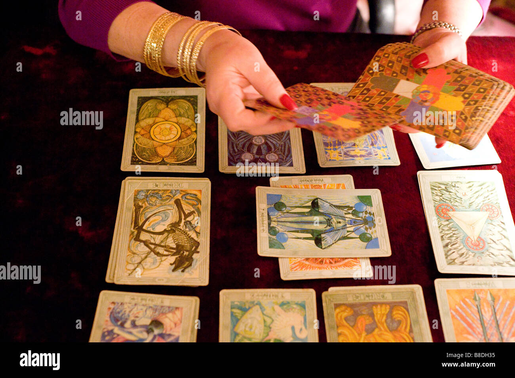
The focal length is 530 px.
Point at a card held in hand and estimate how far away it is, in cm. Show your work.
Location: (327, 112)
Opposite edges: (244, 101), (400, 120)
Size in pixels = √((400 - 244)² + (120 - 101)²) = 157 px
Actual size ≈ 13.6 cm
Distance = focal length × actual size / size in pixels = 530 × 13.6 / 157 = 45.9 cm
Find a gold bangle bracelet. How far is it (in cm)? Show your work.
Location: (159, 40)
Opposite edges: (149, 68), (169, 12)
Size in pixels = √((169 - 149)² + (68 - 12)²) = 59 px
Actual size ≈ 5.7 cm
Distance = focal length × actual size / size in pixels = 530 × 5.7 / 59 = 51.2 cm
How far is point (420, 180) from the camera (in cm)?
54.5
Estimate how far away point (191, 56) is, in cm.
50.0
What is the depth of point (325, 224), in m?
0.52
